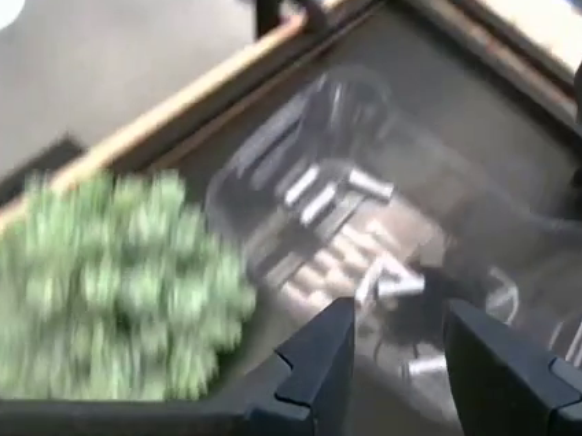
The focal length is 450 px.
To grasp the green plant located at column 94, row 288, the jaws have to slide left.
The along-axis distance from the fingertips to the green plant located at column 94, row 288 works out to 3.6 inches.
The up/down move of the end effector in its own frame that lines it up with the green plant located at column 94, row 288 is 1.4 inches down.
